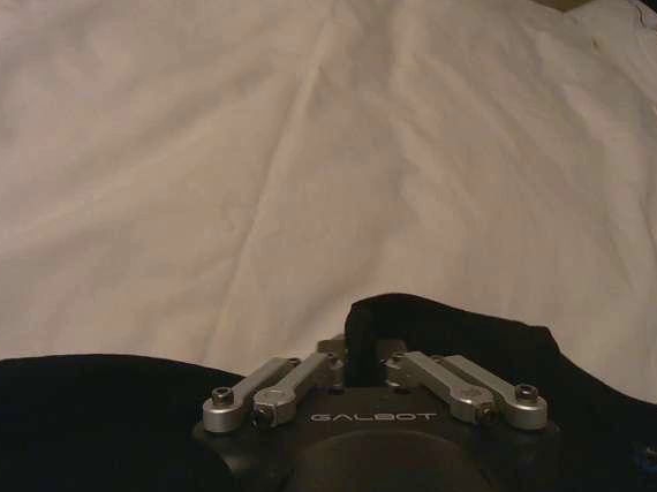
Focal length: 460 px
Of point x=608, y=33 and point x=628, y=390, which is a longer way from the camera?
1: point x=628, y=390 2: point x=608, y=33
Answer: 2
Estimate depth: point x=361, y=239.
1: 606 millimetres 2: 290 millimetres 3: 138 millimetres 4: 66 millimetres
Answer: 2
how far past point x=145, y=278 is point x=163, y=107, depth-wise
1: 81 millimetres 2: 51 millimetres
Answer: 1
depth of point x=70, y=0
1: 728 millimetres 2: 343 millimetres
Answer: 2
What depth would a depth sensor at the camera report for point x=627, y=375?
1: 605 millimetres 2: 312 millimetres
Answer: 2
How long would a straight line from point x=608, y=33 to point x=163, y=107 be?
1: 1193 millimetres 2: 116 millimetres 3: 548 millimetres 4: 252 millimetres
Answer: 1
